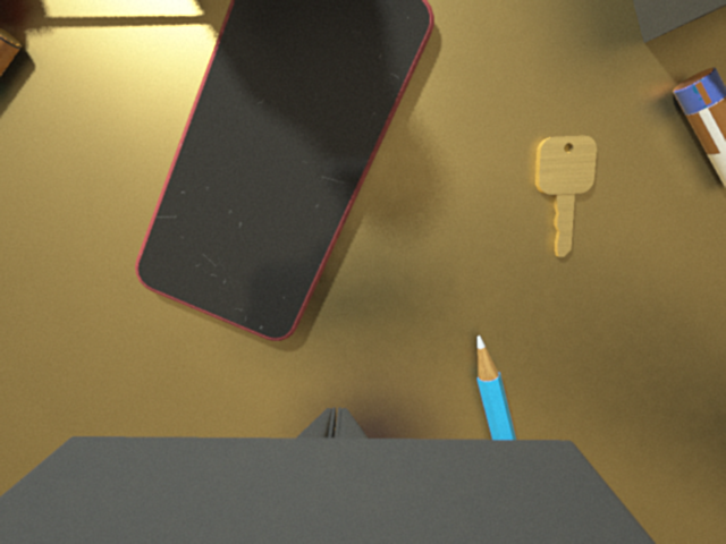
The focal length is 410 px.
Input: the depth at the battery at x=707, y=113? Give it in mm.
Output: That's 162 mm.
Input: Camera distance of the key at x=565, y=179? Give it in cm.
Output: The key at x=565, y=179 sits about 17.4 cm away.
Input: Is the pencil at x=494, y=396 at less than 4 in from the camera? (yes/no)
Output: no
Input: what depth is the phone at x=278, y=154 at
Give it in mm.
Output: Around 164 mm.
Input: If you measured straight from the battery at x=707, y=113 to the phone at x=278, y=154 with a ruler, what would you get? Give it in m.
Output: Around 0.169 m, point to point.
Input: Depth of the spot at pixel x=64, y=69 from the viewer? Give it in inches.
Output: 6.4 in, roughly.
